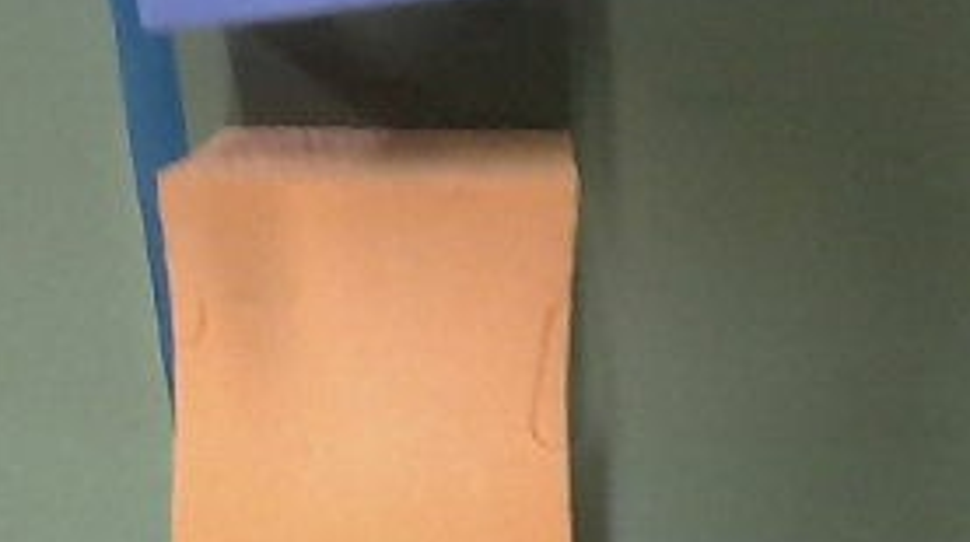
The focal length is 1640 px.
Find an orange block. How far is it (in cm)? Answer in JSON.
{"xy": [369, 277], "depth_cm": 23.0}
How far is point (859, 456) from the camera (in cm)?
29.3
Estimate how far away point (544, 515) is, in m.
0.238
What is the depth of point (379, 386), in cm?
23.4
